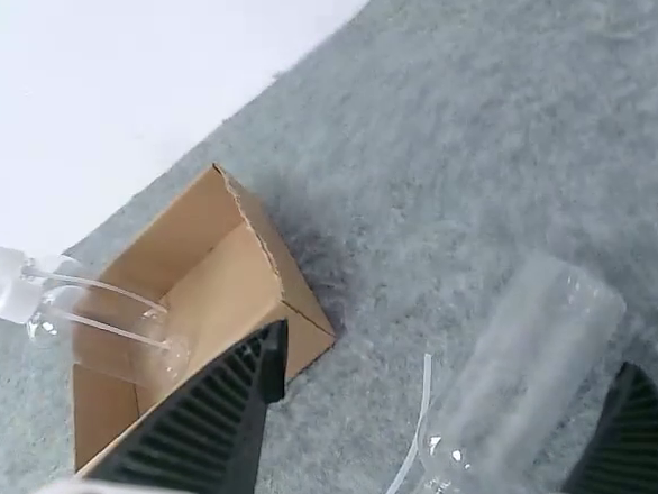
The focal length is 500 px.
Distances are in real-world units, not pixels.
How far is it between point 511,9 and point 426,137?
0.114m

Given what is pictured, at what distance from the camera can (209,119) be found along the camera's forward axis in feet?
1.632

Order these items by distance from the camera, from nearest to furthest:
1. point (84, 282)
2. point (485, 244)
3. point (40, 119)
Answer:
1. point (485, 244)
2. point (84, 282)
3. point (40, 119)

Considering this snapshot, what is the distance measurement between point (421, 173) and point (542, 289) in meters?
0.119

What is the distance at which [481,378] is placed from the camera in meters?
0.239

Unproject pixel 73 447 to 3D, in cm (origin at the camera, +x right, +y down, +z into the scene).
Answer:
(-14.9, 11.7, 29.9)

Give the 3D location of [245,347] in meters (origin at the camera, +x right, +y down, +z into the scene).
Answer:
(-0.019, 0.023, 0.117)

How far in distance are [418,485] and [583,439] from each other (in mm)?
75

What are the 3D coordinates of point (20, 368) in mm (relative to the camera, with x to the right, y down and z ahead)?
(-313, 124, 524)

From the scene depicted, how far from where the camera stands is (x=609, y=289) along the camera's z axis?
22.5cm

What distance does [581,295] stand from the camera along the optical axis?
0.758 feet

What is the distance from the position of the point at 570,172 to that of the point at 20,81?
1.390 feet

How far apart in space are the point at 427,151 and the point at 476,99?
0.047m

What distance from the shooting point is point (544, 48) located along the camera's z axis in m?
0.322

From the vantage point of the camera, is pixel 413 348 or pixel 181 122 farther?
pixel 181 122

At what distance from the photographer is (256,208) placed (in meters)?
0.377

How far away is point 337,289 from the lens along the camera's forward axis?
324 millimetres

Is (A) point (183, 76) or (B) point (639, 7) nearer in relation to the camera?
(B) point (639, 7)

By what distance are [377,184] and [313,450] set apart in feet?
0.578

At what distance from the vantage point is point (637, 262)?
0.736ft

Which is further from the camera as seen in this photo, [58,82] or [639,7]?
[58,82]

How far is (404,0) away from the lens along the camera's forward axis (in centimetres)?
44.4

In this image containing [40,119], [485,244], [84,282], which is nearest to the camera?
[485,244]
